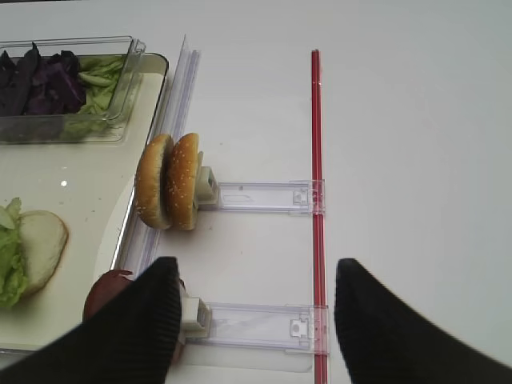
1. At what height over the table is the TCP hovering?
About 23.0 centimeters
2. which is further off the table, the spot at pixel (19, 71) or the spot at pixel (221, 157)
The spot at pixel (19, 71)
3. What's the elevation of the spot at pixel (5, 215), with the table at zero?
About 2.8 centimeters
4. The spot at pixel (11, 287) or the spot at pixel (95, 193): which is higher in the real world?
The spot at pixel (11, 287)
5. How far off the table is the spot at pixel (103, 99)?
About 2.2 centimeters
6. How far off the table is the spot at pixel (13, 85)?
About 2.4 centimeters
